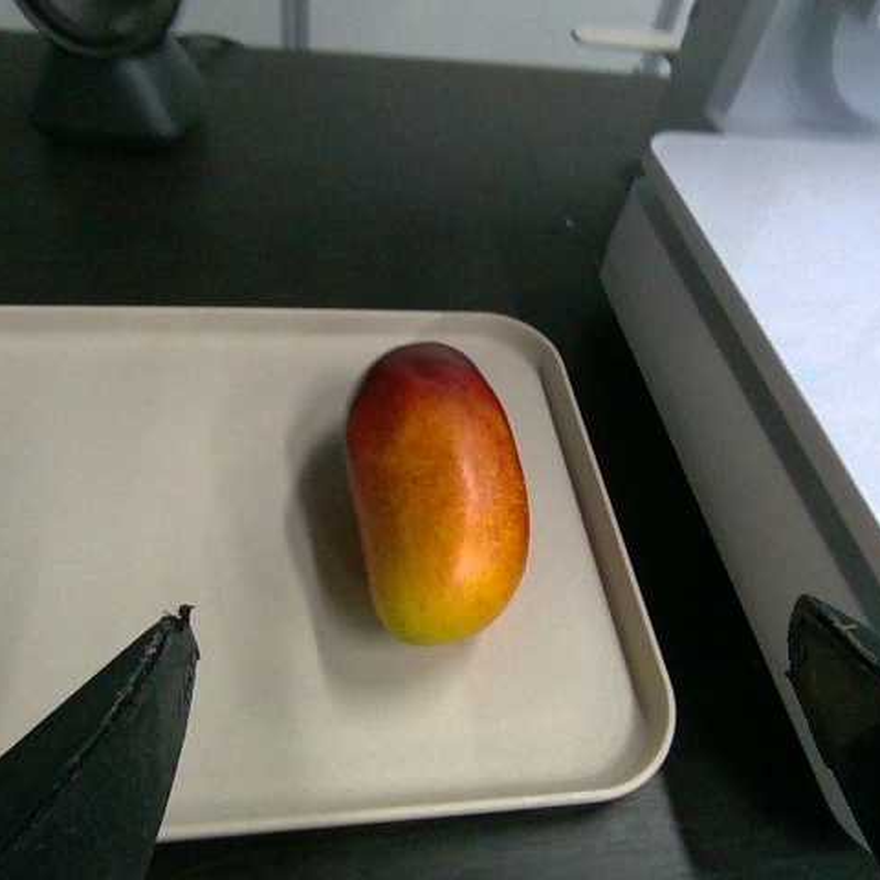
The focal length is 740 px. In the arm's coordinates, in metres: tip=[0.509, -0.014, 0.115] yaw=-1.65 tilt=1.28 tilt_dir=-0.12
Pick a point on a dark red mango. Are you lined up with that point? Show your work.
Dark red mango: pixel (439, 494)
Going straight down, the gripper lands at: (401, 878)
Gap right in the picture ≈ 0.006 m
Gap up in the picture ≈ 0.092 m
Picture right, in the arm's axes = (cos(yaw), sin(yaw)) = (cos(-1.65), sin(-1.65)) = (-0.079, -0.997)
Picture up, in the arm's axes = (-sin(yaw), cos(yaw)) = (0.997, -0.079)
Move = gap right × picture right + gap up × picture up = 0.006 × (-0.079, -0.997) + 0.092 × (0.997, -0.079) = (0.091, -0.013) m
Target = tip + move = (0.509, -0.014) + (0.091, -0.013) = (0.600, -0.027) m
Length of the move = √(0.091² + (-0.013)²) = 0.092 m
Lined up (within 0.02 m)? 0.092 ≥ 0.02, so no
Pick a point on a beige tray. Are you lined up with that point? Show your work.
Beige tray: pixel (39, 494)
Going straight down, the gripper lands at: (401, 878)
Gap right in the picture ≈ -0.138 m
Gap up in the picture ≈ 0.128 m
Picture right, in the arm's axes = (cos(yaw), sin(yaw)) = (cos(-1.65), sin(-1.65)) = (-0.079, -0.997)
Picture up, in the arm's axes = (-sin(yaw), cos(yaw)) = (0.997, -0.079)
Move = gap right × picture right + gap up × picture up = -0.138 × (-0.079, -0.997) + 0.128 × (0.997, -0.079) = (0.139, 0.127) m
Target = tip + move = (0.509, -0.014) + (0.139, 0.127) = (0.648, 0.113) m
Length of the move = √(0.139² + 0.127²) = 0.188 m
Lined up (within 0.02 m)? 0.188 ≥ 0.02, so no
